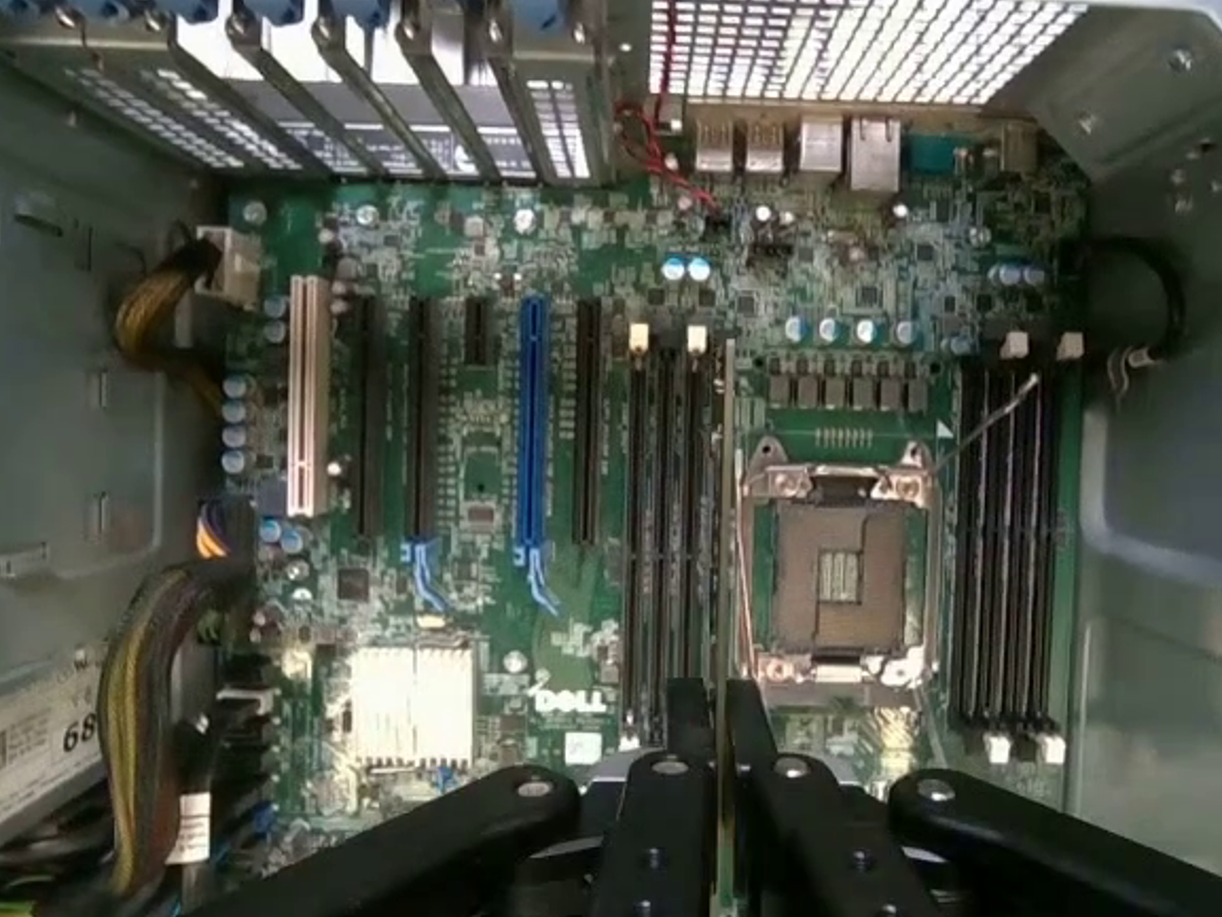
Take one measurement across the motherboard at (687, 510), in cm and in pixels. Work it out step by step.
Actual span ≈ 30.4 cm
Edges: (259, 525), (1074, 498)
Span in pixels = √((1074 - 259)² + (525 - 498)²) = 815 px
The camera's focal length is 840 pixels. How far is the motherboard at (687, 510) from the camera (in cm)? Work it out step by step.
Depth = focal length · actual span / span in pixels = 840 · 30.4 / 815 = 31.3 cm
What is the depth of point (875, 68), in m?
0.247
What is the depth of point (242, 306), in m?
0.303
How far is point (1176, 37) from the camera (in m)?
0.190
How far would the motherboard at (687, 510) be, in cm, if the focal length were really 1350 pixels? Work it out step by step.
Depth = focal length · actual span / span in pixels = 1350 · 30.4 / 815 = 50.4 cm
